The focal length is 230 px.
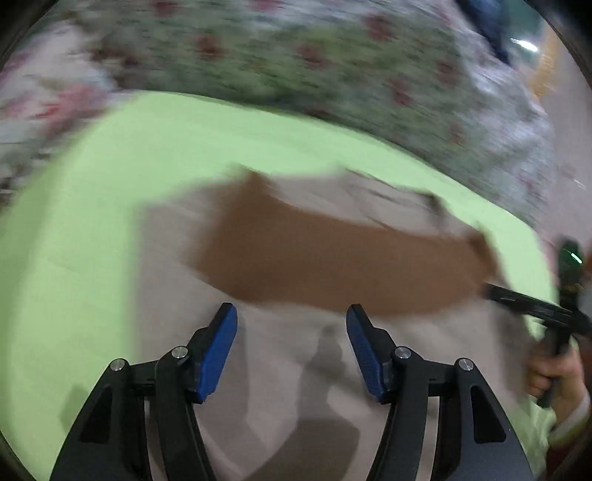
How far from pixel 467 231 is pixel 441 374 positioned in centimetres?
32.4

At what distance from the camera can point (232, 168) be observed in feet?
0.665

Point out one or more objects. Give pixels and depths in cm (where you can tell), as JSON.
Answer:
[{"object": "beige knit sweater", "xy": [281, 355], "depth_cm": 13.2}, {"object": "green sheet", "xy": [93, 207]}, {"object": "floral quilt", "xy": [333, 74], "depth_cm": 25.8}]

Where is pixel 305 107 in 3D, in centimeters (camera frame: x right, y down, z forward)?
(2.1, -21.5, 30.2)

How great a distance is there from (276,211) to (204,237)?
63 millimetres

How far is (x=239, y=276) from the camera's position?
0.492ft

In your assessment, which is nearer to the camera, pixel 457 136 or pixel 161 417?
pixel 161 417

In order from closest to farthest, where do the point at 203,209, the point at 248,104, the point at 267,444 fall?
the point at 267,444 → the point at 203,209 → the point at 248,104

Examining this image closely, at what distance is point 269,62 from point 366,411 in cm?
38.2

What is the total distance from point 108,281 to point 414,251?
0.896ft

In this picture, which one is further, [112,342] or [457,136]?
[457,136]

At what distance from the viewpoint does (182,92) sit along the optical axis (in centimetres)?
25.2

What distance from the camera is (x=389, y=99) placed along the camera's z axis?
288 millimetres

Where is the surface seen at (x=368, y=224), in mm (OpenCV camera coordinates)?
(73, -23, 211)

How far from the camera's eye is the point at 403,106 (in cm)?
29.4

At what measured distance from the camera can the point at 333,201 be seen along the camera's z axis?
20.9cm

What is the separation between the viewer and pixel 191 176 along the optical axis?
184 millimetres

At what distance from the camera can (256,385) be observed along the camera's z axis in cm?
11.6
